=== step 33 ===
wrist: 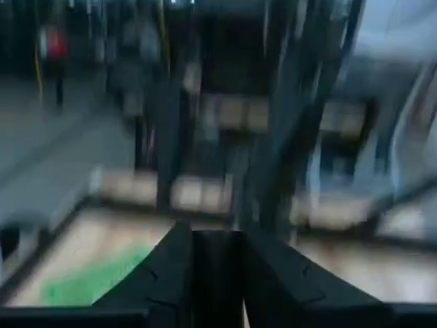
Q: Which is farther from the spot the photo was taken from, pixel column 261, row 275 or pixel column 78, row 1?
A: pixel column 78, row 1
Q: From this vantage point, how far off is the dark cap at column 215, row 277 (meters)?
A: ~0.09 m
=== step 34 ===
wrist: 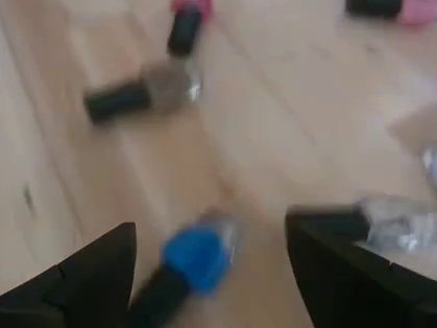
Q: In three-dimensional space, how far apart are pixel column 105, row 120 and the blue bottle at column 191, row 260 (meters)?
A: ~0.09 m
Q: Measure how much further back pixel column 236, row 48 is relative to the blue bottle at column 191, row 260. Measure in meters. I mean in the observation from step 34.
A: ~0.08 m
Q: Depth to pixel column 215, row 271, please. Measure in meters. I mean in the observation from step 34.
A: ~0.13 m
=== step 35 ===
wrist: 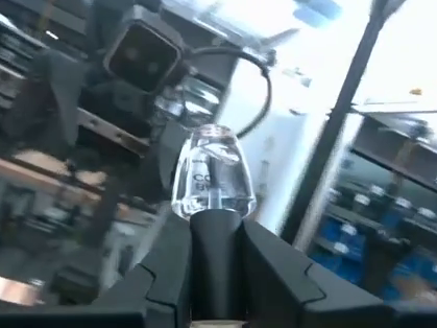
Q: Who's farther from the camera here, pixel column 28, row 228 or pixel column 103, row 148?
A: pixel column 28, row 228
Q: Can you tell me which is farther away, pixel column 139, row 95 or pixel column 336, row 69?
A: pixel column 336, row 69
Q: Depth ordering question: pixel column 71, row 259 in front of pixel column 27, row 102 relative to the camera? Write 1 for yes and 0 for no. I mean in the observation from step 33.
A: 1
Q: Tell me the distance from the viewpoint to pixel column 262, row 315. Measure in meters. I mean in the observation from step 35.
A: ~0.09 m
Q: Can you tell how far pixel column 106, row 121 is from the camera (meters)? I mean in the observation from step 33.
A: ~4.19 m
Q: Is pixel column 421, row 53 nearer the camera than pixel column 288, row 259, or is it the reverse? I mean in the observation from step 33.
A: pixel column 288, row 259
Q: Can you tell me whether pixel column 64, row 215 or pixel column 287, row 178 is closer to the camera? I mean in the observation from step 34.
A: pixel column 64, row 215
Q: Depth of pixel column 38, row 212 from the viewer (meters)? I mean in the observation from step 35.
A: ~2.83 m
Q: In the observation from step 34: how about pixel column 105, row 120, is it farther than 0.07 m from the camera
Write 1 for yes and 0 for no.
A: 1
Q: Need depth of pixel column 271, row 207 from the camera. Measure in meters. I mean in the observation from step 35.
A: ~4.92 m
